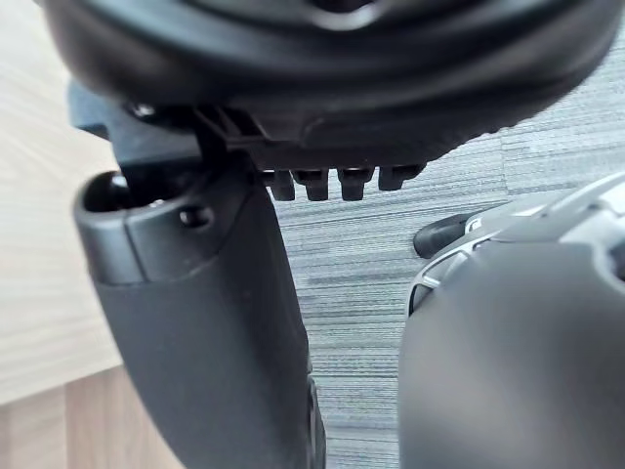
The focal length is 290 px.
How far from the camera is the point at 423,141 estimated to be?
6.3 cm

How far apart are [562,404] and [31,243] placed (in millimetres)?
438

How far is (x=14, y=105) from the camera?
29.2 centimetres

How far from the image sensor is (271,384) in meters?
0.070

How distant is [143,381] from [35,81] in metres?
0.424

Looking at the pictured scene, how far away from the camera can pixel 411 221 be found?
22.86 inches

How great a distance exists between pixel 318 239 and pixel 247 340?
1.837ft

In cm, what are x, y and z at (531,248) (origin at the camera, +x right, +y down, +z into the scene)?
(11.4, 0.5, 15.7)

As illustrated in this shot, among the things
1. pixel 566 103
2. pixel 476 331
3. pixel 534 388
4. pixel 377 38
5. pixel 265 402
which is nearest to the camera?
pixel 377 38

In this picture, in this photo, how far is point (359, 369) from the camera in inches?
22.96

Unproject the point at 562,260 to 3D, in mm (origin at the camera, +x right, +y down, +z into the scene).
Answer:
(115, 10, 138)

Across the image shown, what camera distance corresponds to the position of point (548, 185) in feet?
1.733

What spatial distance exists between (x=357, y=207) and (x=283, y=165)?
1.786 ft

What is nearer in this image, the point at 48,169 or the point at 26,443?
the point at 48,169

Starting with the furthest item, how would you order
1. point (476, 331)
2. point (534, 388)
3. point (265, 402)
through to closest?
point (476, 331), point (534, 388), point (265, 402)

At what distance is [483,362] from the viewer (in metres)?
0.132

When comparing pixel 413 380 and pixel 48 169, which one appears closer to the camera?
pixel 413 380

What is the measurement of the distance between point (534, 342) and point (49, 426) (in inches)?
35.31

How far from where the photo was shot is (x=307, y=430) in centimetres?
8.9

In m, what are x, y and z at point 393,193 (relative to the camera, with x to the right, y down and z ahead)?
(0.151, -0.090, 0.593)

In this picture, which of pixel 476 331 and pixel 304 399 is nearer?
pixel 304 399

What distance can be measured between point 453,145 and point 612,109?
0.699 m

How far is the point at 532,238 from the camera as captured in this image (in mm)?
163
